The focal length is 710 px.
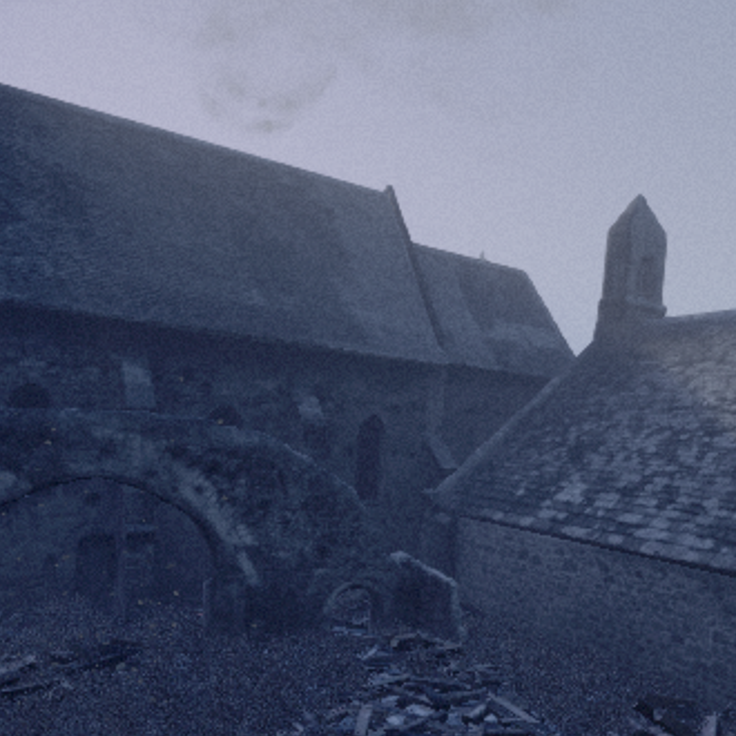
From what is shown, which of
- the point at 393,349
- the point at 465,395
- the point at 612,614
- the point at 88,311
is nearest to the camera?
the point at 612,614

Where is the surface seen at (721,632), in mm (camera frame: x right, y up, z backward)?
(6414, -4758, -11574)

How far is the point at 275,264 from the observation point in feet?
73.6

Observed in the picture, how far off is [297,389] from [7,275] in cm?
697

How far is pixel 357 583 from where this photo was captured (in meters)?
16.1

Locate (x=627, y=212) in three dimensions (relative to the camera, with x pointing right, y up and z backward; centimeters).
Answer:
(857, 502, -2354)

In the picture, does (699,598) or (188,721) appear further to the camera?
(699,598)

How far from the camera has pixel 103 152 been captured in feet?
73.6

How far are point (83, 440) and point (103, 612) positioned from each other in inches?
197

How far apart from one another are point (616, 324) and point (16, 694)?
1868 centimetres

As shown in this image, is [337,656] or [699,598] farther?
[337,656]

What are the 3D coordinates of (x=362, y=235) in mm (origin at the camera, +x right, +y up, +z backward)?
(3, 4196, -25120)

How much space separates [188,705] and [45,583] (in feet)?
27.2

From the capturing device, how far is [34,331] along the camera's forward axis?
18.3 m

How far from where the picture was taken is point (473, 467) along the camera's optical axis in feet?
68.8

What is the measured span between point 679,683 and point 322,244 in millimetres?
16837

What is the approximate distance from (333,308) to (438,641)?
1081 centimetres

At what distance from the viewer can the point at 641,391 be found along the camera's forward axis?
1889 centimetres

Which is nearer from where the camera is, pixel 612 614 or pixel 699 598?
pixel 699 598

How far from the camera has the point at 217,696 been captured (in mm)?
11873

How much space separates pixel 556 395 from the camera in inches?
865

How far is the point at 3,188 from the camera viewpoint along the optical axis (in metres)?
20.1

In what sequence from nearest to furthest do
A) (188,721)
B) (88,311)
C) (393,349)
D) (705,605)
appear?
(188,721)
(705,605)
(88,311)
(393,349)
